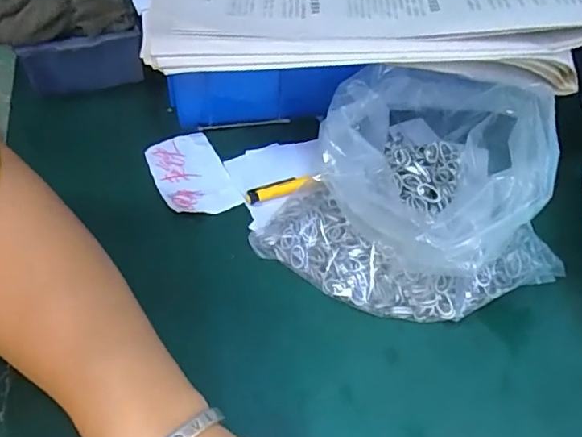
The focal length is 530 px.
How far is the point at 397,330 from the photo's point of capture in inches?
13.28

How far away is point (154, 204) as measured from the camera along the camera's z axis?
36.6 cm

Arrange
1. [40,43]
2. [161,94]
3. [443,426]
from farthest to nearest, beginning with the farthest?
[161,94], [40,43], [443,426]

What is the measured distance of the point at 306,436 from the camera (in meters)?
0.303

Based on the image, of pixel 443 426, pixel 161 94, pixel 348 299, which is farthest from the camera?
pixel 161 94

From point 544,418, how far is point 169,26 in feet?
1.075

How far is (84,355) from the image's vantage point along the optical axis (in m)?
0.231

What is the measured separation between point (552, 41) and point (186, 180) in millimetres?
252

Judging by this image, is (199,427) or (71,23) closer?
(199,427)

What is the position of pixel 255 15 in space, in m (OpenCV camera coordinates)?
(-0.024, -0.129, 0.336)

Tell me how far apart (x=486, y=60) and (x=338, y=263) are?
154 mm

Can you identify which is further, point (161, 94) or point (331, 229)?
point (161, 94)

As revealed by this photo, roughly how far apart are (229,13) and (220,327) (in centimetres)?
20.2

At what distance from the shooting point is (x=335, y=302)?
1.120 ft

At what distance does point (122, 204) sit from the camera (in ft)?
1.204

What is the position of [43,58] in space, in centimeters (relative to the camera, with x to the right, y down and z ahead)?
(-19.2, -12.3, 39.5)

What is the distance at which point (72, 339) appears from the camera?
233 millimetres

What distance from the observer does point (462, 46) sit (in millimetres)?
325

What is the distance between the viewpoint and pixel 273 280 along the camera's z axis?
1.145 feet

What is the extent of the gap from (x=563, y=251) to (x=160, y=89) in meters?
0.331

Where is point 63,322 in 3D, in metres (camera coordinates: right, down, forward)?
(-0.107, 0.048, 0.237)

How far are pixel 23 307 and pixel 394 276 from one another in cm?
21.3

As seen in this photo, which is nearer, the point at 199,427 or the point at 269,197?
the point at 199,427
